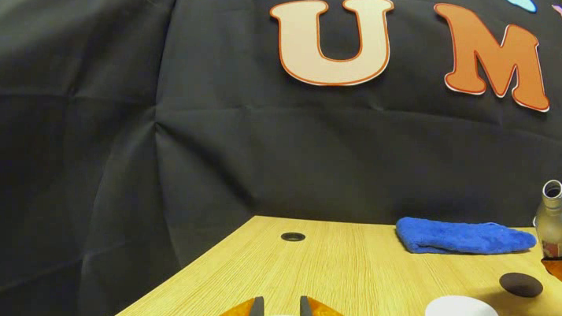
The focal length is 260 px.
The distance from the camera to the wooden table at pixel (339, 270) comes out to 37.7 centimeters.
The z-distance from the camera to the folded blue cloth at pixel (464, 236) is 42.5 centimeters.
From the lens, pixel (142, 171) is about 56.1 centimeters away.
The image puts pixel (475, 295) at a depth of 23.3 centimeters.
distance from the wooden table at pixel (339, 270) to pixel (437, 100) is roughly 49.7 centimeters
